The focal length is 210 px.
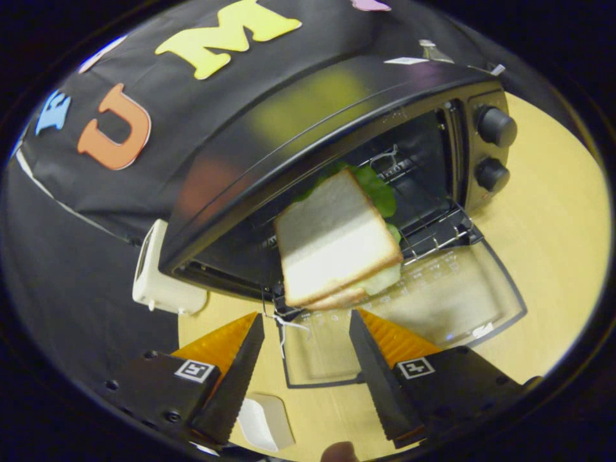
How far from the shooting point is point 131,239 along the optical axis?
24.79 inches

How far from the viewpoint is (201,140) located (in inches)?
19.11

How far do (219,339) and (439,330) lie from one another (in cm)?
19.9

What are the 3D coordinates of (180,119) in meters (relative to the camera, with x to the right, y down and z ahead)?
(-0.363, -0.368, 0.417)

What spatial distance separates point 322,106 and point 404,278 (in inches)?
8.31

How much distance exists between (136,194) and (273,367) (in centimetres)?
72.7

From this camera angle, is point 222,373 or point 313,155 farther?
point 313,155

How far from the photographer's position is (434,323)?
16.1cm

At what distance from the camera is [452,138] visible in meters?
0.11

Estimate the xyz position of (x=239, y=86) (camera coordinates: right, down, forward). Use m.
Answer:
(-0.185, -0.452, 0.396)

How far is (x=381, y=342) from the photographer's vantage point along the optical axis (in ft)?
0.30

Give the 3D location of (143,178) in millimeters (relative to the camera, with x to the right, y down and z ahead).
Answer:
(-544, -205, 495)

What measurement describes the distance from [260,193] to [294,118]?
8.3 cm

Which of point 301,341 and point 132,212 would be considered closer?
point 301,341

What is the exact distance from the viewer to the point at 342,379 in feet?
0.57

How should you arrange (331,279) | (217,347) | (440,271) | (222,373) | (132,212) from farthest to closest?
(132,212), (440,271), (331,279), (217,347), (222,373)

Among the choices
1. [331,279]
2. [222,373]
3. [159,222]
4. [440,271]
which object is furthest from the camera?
[159,222]

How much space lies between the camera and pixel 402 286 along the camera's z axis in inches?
8.11

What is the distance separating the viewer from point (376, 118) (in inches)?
3.55

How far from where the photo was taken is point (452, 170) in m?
0.14

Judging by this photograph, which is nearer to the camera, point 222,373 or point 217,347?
point 222,373

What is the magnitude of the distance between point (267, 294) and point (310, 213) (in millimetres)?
132

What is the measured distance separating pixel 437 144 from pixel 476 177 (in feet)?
0.19
